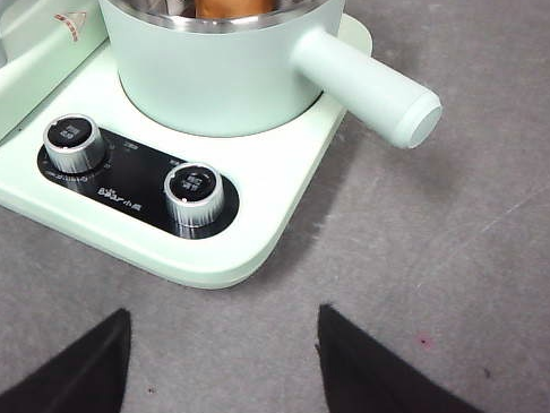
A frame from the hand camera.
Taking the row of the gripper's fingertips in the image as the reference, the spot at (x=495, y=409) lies below it.
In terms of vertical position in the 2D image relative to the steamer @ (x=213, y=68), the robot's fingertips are further down.
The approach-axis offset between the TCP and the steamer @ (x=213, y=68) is 18.6 centimetres.
